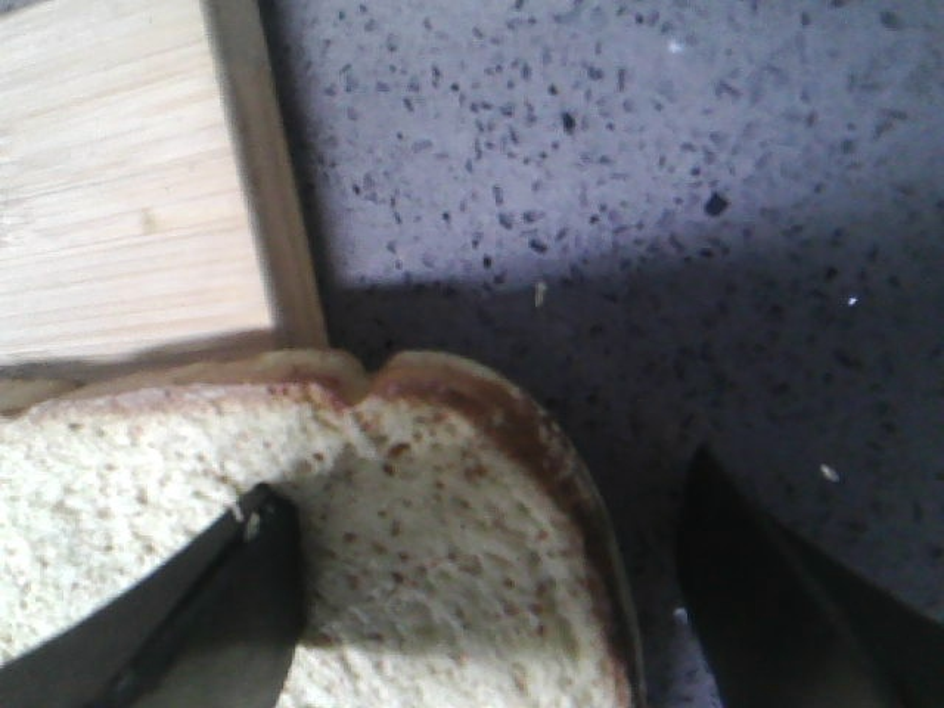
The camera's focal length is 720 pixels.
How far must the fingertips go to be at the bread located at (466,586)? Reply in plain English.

Measured at the fingertips, my distance to the bread located at (466,586) is 0.009 meters.

